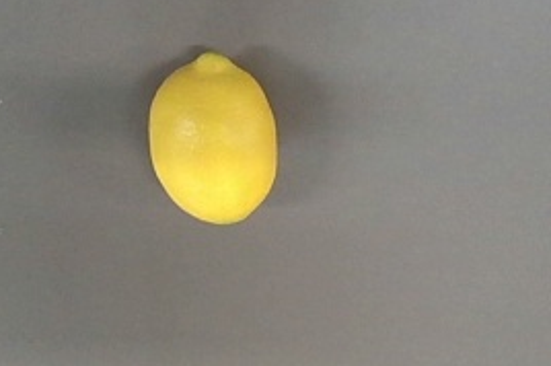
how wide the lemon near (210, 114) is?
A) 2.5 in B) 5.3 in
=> A
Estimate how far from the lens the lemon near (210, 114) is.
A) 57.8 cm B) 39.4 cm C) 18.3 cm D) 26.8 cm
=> B
